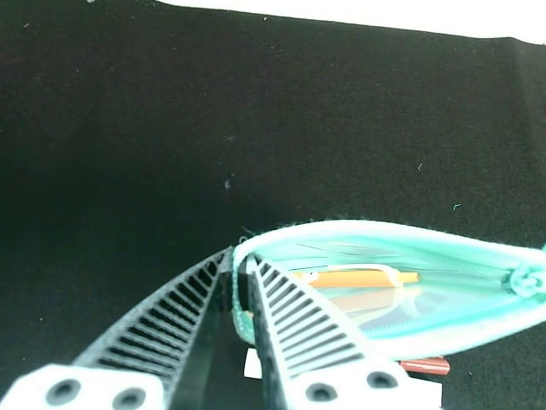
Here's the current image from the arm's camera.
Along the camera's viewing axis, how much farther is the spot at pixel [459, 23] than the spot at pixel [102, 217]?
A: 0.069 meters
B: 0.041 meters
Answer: A
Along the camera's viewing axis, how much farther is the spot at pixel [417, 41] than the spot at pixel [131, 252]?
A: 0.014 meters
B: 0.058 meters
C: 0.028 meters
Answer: B
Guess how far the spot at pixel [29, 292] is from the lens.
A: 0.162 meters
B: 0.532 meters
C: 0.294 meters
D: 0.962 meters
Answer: C
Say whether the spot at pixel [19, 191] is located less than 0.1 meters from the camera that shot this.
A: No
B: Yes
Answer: A
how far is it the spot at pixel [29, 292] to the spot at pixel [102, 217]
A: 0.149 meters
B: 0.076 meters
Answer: B
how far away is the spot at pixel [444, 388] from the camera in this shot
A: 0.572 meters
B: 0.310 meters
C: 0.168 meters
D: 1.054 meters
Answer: B
